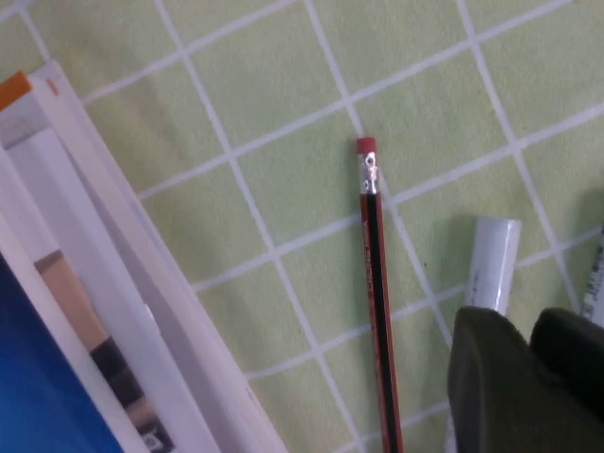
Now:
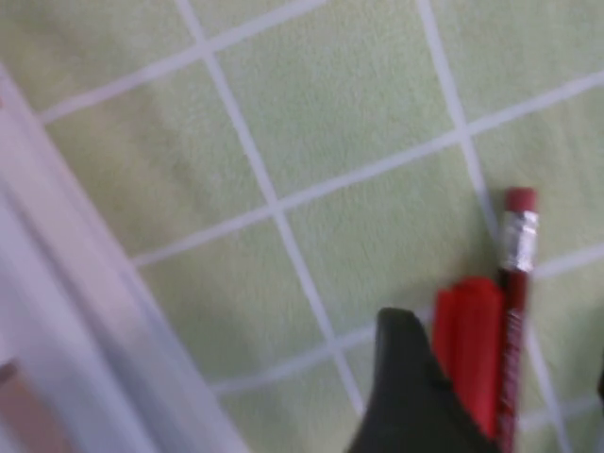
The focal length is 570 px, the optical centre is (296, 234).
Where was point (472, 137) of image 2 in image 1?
[353, 103]
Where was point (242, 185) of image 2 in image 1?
[208, 140]
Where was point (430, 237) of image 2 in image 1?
[333, 172]
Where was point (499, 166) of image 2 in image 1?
[374, 122]
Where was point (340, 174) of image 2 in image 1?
[270, 130]
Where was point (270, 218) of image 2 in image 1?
[227, 162]
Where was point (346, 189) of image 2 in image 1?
[275, 141]
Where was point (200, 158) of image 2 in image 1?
[181, 123]
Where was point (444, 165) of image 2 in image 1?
[338, 123]
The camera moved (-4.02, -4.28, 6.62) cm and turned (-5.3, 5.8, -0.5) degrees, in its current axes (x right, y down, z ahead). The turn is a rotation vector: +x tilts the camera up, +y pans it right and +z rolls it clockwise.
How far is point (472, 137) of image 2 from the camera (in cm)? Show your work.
Same point in image 1: (353, 103)
Lens distortion: small
With the camera's turn undone = (353, 103) rotated by (5.3, -5.8, 0.5) degrees = (297, 47)
Shift in x = 297 - 472 = -175 px
Pixels from centre = 297 - 296 = 1 px
Depth = (focal length × move right - pixels from centre × move ahead) / shift = (570 × (-4.02) - 1 × 6.62) / (-175) = (-2291.4 - 6.62) / (-175) = -2298.02 / (-175) = 13.1 cm
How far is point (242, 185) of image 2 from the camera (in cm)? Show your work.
Same point in image 1: (208, 140)
Lens distortion: small
With the camera's turn undone = (208, 140) rotated by (5.3, -5.8, 0.5) degrees = (146, 81)
Shift in y = 81 - 185 = -104 px
Pixels from centre = 81 - 234 = -153 px
Depth = (focal length × move down - pixels from centre × move ahead) / shift = (570 × (-4.28) - (-153) × 6.62) / (-104) = (-2439.6 - (-1012.86)) / (-104) = -1426.74 / (-104) = 13.7 cm
